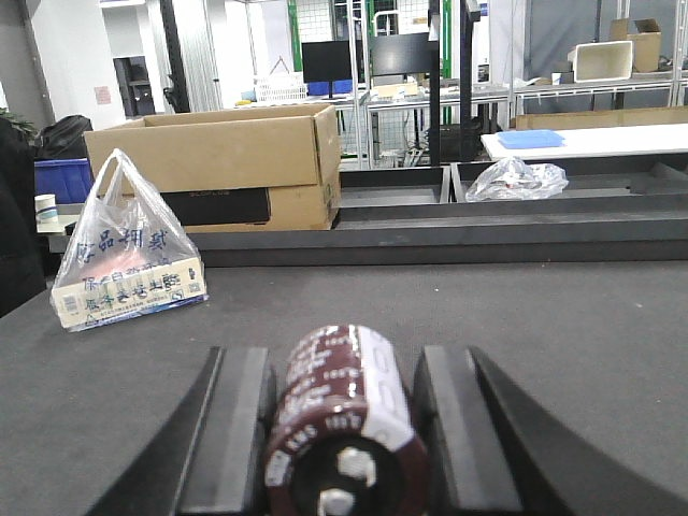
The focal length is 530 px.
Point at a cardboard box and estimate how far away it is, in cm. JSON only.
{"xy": [646, 115], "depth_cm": 301.8}
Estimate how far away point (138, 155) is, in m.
1.038
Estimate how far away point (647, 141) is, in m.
1.982
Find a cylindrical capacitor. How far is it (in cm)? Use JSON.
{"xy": [345, 456], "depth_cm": 9.0}
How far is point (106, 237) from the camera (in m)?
0.893
